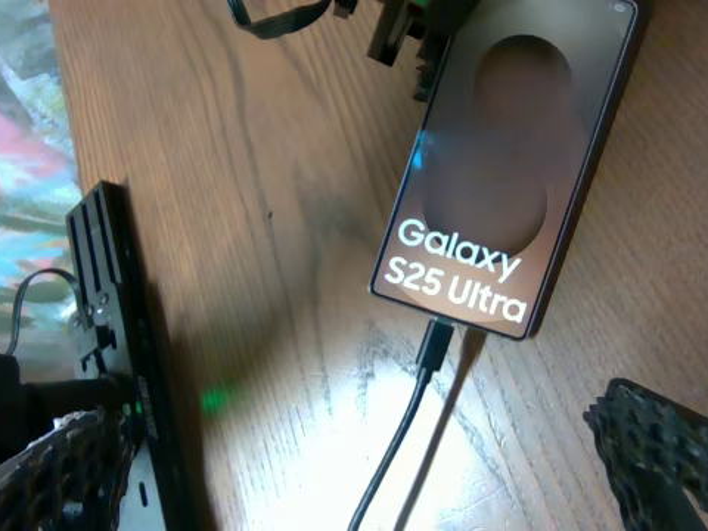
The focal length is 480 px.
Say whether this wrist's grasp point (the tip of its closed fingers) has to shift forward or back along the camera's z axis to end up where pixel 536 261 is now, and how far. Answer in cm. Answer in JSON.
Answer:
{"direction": "forward", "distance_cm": 12.2}

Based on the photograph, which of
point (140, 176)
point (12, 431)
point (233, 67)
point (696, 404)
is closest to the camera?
point (696, 404)

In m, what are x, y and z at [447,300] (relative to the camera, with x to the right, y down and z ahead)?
(0.044, 0.016, 0.225)

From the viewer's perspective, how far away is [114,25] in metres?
0.47

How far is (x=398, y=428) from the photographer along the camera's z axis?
250mm

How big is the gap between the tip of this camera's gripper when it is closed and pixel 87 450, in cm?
4.7

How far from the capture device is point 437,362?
0.24 m

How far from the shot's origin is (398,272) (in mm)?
231

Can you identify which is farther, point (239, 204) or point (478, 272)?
point (239, 204)

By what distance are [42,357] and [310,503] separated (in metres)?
1.40

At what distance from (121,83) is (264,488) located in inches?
15.27

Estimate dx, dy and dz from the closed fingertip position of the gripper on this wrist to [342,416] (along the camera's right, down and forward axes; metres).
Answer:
(-0.004, 0.051, 0.176)

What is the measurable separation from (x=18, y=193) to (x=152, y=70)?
0.63m

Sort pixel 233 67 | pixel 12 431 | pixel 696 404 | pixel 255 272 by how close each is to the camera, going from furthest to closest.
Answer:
pixel 233 67
pixel 255 272
pixel 12 431
pixel 696 404

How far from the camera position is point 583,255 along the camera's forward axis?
21.9 cm

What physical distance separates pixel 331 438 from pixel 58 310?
1.21 m

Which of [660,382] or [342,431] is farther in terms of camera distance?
[342,431]

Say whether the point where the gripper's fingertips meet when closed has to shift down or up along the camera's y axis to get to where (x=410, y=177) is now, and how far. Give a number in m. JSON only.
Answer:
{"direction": "up", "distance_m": 0.076}

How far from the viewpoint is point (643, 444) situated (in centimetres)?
7.8

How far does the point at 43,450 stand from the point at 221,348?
25.8cm

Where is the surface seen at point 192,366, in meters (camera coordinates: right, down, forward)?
(-0.116, 0.072, 0.340)

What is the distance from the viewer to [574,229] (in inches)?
8.77

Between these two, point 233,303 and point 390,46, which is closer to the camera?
point 390,46

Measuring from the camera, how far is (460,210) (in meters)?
0.22

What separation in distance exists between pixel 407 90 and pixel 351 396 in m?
0.18

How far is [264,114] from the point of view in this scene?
0.34 m

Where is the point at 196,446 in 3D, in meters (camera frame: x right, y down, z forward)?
(-0.108, 0.124, 0.326)
